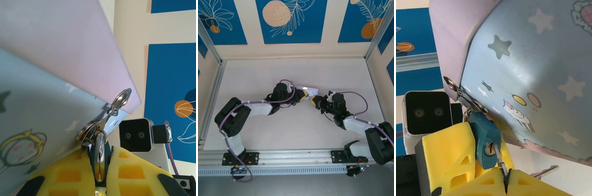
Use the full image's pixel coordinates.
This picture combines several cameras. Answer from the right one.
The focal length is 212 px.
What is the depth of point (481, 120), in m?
0.12
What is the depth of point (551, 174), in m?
0.36
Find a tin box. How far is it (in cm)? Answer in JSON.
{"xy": [576, 74], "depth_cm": 6.0}
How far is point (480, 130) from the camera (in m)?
0.11
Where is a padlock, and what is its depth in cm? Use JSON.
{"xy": [483, 136], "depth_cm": 11.0}
